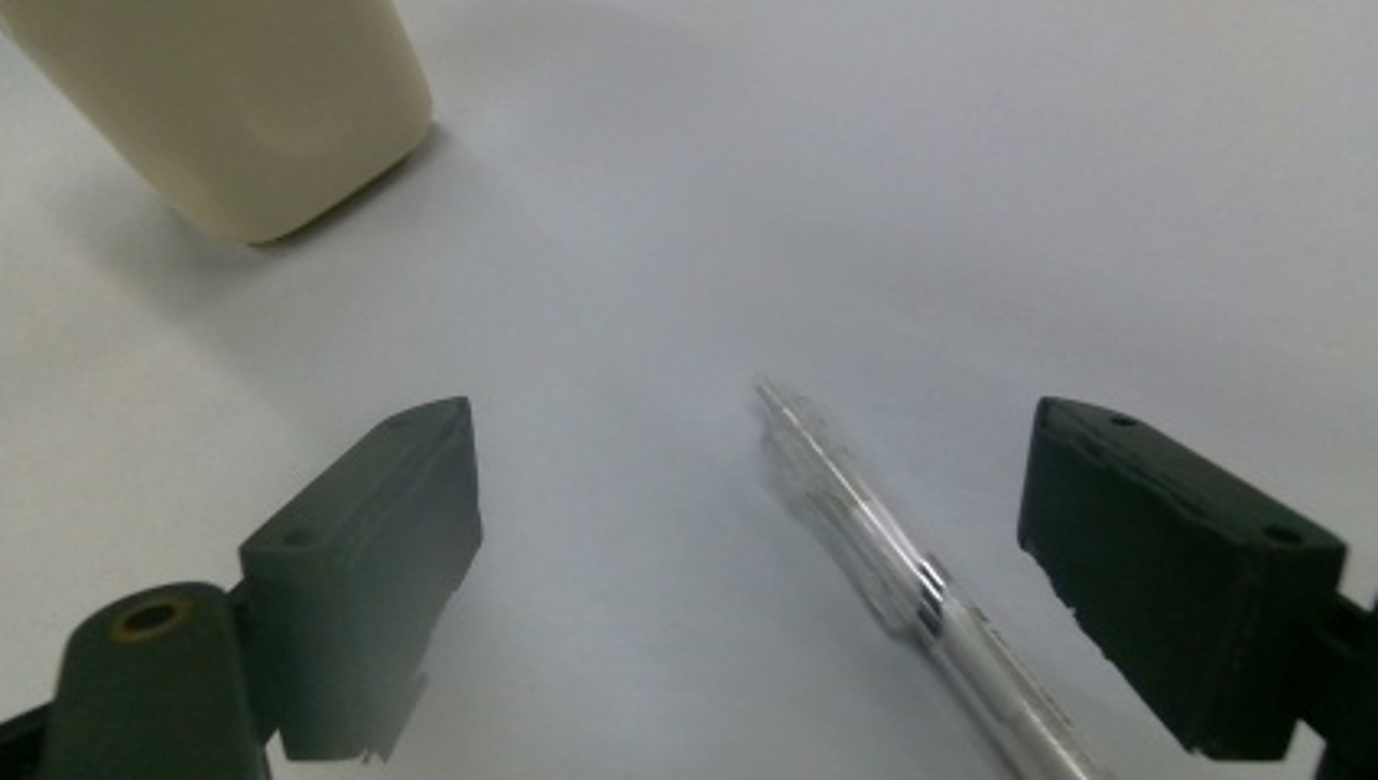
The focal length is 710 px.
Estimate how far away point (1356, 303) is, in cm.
16.0
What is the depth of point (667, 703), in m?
0.130
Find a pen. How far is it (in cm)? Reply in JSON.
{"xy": [924, 609], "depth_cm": 13.4}
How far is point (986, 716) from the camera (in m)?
0.123
